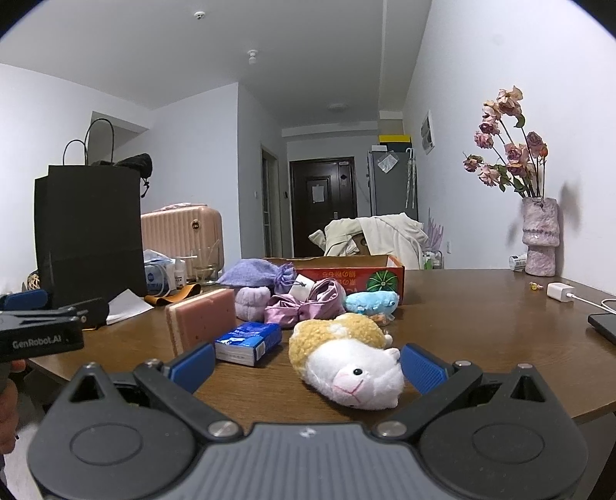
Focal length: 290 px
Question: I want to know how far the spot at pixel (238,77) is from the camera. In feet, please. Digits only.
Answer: 8.7

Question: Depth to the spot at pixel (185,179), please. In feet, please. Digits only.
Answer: 10.1

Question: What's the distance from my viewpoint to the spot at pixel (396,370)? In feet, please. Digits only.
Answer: 0.7

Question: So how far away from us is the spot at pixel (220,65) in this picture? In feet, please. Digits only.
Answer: 7.6

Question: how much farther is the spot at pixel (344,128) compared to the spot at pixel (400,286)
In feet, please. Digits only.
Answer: 12.8

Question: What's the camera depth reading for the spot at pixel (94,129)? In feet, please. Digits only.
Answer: 8.9

